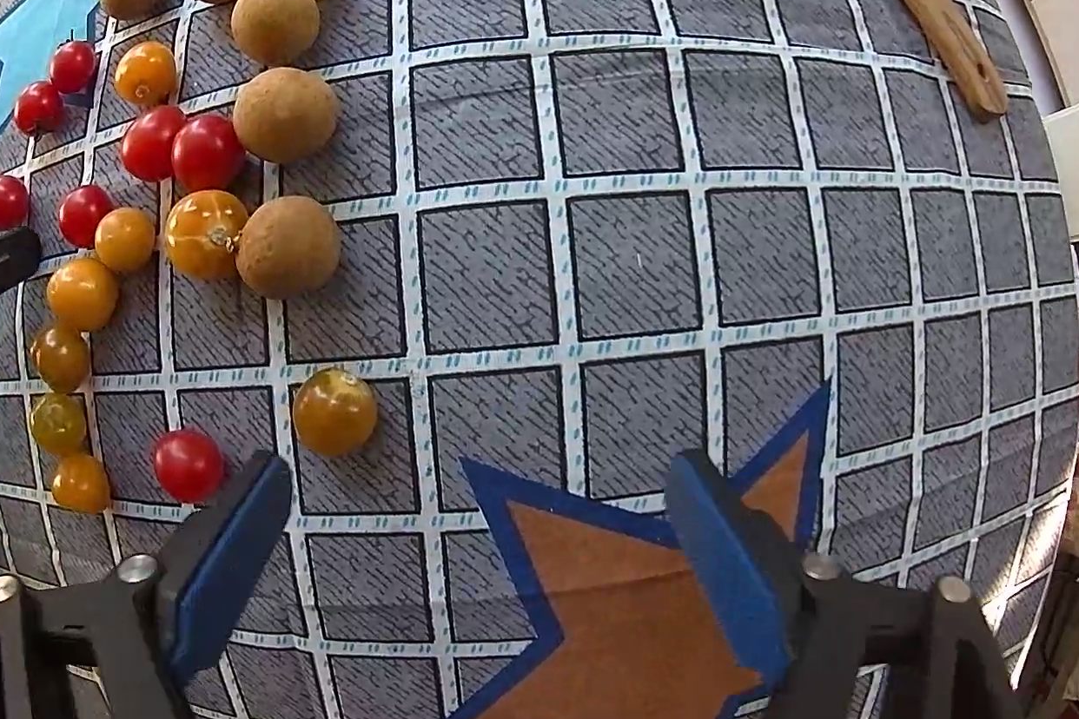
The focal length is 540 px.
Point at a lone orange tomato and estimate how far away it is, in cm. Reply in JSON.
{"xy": [334, 424], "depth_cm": 12.6}
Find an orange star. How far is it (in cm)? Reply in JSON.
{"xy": [628, 626], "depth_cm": 13.4}
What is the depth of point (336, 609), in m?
0.139
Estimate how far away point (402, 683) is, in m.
0.138
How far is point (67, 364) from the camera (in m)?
0.134
